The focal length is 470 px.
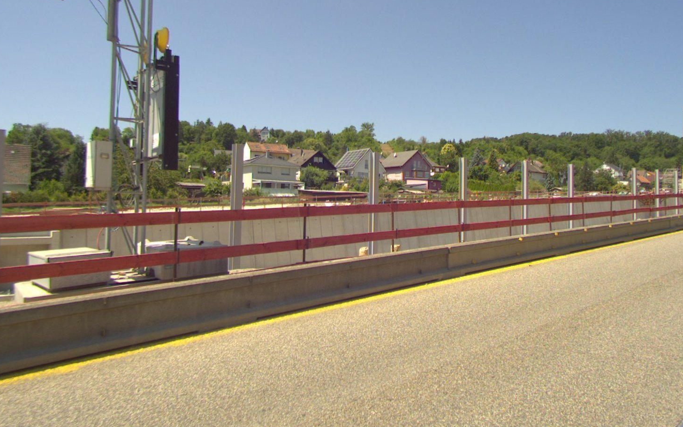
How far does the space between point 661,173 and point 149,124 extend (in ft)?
127

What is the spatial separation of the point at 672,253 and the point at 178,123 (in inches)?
410

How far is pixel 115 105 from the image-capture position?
6376mm

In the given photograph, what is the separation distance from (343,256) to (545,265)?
112 feet

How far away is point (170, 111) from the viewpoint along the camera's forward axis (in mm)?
6176

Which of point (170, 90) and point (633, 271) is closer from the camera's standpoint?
point (170, 90)

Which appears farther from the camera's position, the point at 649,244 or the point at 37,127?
the point at 37,127

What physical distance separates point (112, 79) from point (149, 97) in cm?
79

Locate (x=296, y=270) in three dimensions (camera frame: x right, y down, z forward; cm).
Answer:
(-370, 444, 3812)

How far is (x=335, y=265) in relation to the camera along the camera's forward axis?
137 feet

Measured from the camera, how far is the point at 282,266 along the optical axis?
37970 mm

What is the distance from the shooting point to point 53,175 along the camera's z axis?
64.7 meters

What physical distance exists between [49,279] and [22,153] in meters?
41.1

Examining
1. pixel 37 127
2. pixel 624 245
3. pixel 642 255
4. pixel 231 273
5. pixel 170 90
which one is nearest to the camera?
pixel 170 90

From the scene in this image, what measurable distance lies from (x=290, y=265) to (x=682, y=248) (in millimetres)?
30125

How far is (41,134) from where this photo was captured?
2587 inches

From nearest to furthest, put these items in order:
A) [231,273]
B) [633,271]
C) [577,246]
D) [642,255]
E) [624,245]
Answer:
[633,271] → [642,255] → [577,246] → [624,245] → [231,273]

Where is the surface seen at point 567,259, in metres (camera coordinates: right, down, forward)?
(4.54, 0.88, 9.55)

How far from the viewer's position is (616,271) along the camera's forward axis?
8.18 m

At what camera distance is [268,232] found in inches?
1479

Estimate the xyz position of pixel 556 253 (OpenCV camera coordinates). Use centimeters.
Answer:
(453, 79, 1001)

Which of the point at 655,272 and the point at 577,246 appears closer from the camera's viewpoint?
the point at 655,272

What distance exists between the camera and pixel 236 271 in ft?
115
